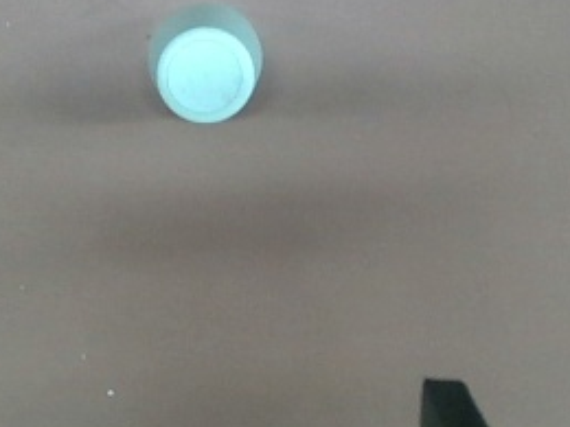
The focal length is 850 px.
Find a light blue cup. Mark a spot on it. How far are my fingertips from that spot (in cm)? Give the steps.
Where the fingertips would meet: pixel (179, 399), depth ≈ 16.4 cm
Light blue cup: pixel (202, 55), depth ≈ 48.5 cm
Forward = object depth − fingertip depth = 48.5 − 16.4 = 32.1 cm
Right of the fingertips ≈ -0.8 cm
Down from the fingertips ≈ -8.0 cm
Distance = √(forward² + right² + down²) = √(32.1² + (-0.8)² + (-8.0)²) = 33.1 cm
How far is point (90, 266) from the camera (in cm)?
58.7
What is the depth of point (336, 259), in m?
0.592
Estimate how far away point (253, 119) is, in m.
0.575
